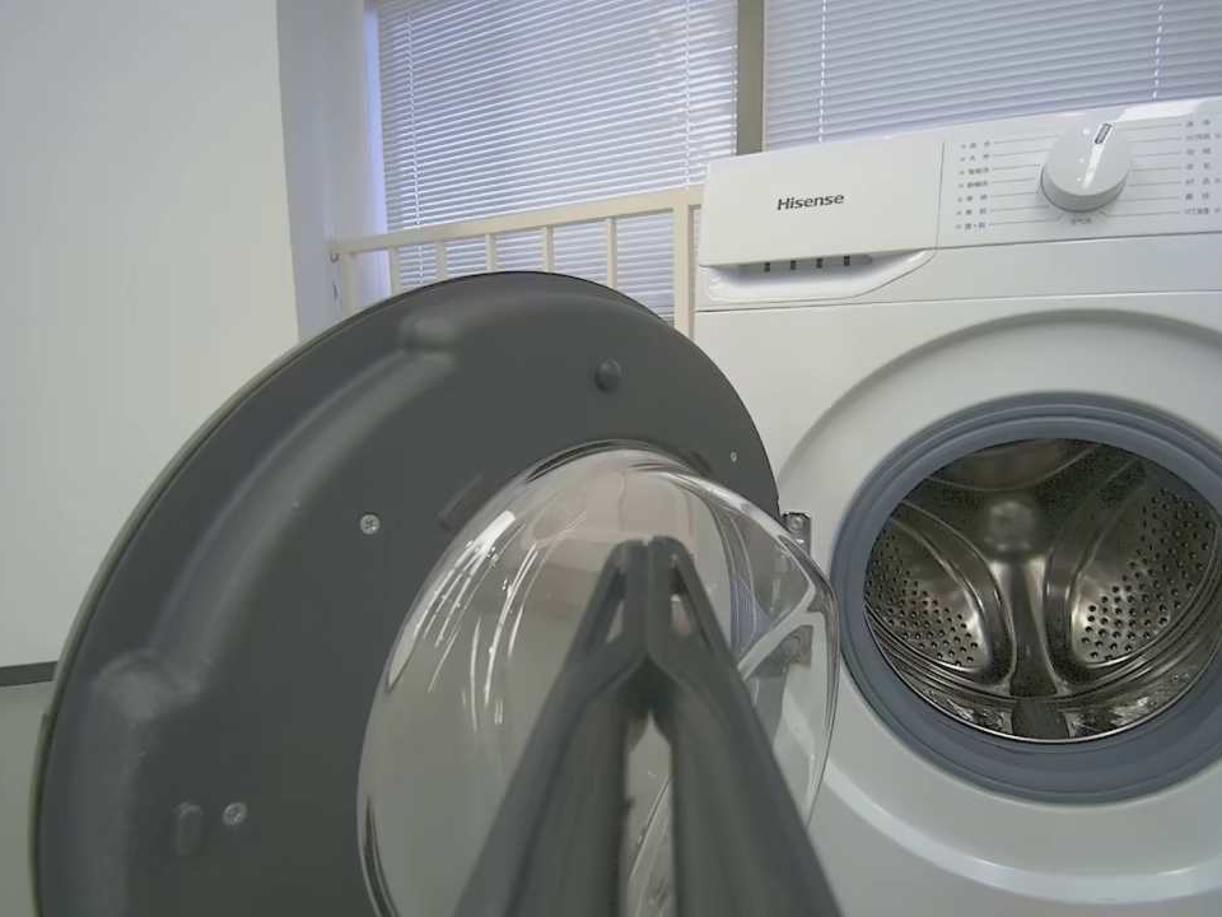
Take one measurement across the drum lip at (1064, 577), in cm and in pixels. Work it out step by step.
Physical size ≈ 30.9 cm
Endpoints: (1036, 395), (1100, 801)
Apparent size = √((1100 - 1036)² + (801 - 395)²) = 411 px
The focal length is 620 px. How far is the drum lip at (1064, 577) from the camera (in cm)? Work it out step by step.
Distance = focal length · physical size / apparent size = 620 · 30.9 / 411 = 46.6 cm
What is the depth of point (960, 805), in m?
0.490
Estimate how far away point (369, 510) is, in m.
0.191
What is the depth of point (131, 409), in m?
1.041
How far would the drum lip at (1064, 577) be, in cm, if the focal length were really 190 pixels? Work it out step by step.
Distance = focal length · physical size / apparent size = 190 · 30.9 / 411 = 14.3 cm
